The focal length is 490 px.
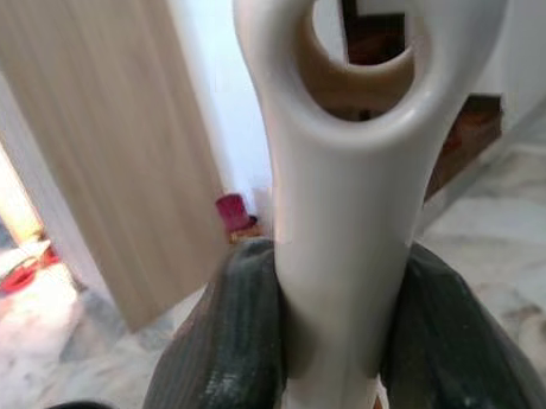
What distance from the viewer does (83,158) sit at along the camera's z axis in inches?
45.54

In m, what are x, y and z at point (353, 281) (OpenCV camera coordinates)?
(0.012, 0.011, 0.069)

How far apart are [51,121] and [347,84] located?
1.148 meters

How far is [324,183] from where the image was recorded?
62mm

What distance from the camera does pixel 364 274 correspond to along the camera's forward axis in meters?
0.069

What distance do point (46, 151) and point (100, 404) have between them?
573mm

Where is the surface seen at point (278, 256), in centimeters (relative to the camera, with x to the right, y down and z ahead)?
(0.1, 0.8, 7.5)

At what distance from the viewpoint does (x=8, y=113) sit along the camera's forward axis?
112.9 centimetres

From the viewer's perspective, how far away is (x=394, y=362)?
80 mm

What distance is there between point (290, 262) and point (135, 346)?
1323 mm

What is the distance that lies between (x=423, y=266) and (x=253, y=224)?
47.74 inches

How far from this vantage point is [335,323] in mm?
74

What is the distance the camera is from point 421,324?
0.069 meters

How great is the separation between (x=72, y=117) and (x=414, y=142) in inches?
46.27

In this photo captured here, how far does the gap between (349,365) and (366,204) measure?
0.033 m

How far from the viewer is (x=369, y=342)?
0.079m

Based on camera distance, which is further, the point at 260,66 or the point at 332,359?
the point at 332,359

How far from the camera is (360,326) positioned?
0.075 metres

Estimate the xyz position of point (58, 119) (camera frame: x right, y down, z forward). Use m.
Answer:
(-0.474, -0.189, 1.103)

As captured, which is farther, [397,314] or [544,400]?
[397,314]
